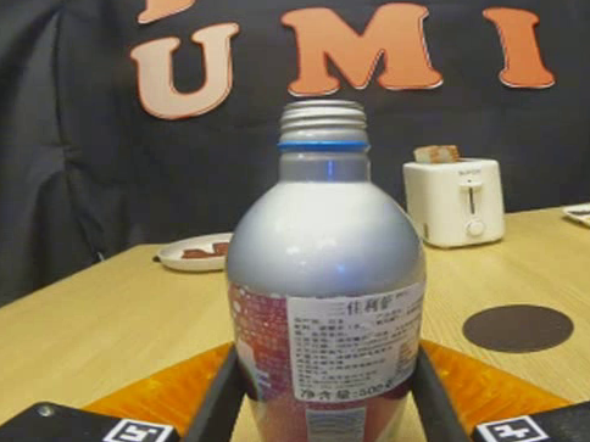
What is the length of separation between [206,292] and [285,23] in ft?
2.557

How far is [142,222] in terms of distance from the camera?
1.026 meters

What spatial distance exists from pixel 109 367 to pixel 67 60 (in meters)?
1.084

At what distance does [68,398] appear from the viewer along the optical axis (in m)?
0.242

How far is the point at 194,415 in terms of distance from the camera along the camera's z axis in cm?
9.3

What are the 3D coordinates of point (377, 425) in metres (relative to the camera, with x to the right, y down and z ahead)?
(0.027, 0.082, 0.120)

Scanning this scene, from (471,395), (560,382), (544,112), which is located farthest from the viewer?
(544,112)

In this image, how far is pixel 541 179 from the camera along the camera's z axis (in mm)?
850

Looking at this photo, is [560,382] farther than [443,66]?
No

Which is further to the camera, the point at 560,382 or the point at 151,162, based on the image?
the point at 151,162

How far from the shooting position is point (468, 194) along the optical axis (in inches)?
21.00

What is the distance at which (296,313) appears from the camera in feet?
0.342

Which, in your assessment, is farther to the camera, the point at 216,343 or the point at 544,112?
the point at 544,112

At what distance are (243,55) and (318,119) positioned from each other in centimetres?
92.2

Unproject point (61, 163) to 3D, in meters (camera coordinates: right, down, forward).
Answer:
(-0.654, -0.177, 0.971)

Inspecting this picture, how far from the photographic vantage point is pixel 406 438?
16.4 cm

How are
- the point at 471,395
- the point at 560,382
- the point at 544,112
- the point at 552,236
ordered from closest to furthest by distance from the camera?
the point at 471,395
the point at 560,382
the point at 552,236
the point at 544,112

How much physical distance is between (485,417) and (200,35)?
3.521 feet

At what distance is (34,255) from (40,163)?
0.928 feet

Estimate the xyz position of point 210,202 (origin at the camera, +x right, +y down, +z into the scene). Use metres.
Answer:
(-0.213, -0.052, 0.987)

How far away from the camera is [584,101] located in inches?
30.99

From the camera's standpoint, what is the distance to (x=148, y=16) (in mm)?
926

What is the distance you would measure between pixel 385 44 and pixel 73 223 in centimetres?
97.6
